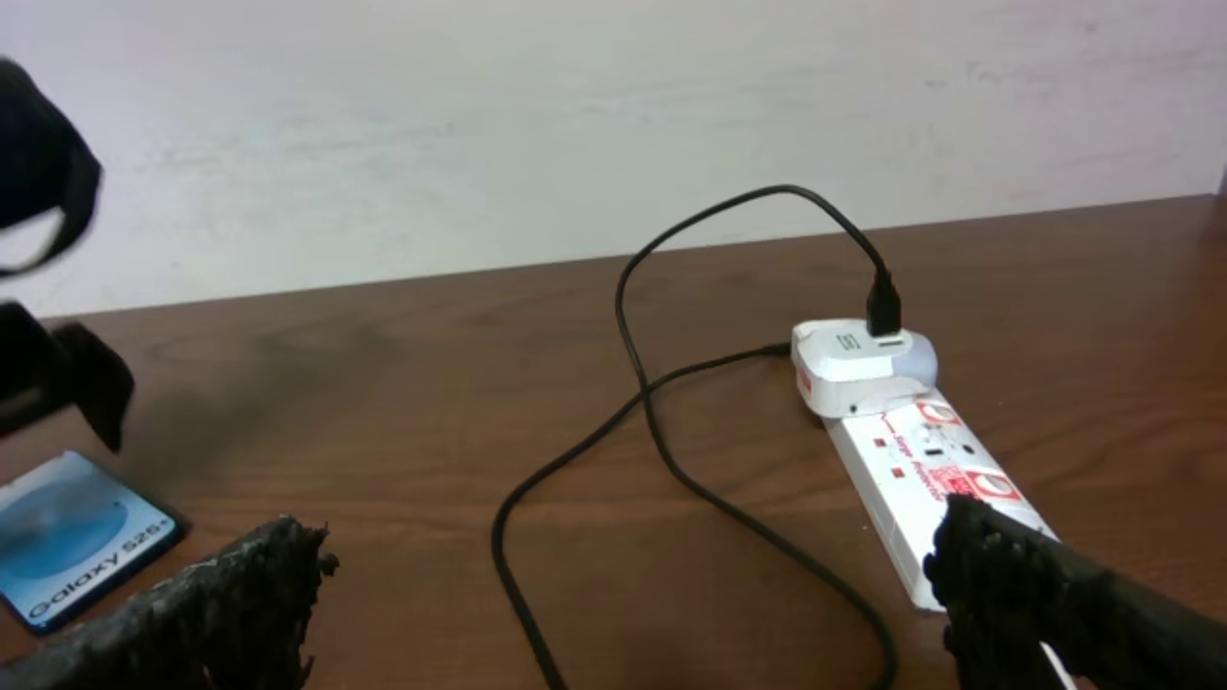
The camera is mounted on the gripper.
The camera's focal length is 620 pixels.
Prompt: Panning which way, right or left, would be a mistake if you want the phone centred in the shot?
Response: Right.

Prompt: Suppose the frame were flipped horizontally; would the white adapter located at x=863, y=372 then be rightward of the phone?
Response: No.

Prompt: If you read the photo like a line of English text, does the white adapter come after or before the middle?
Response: After.

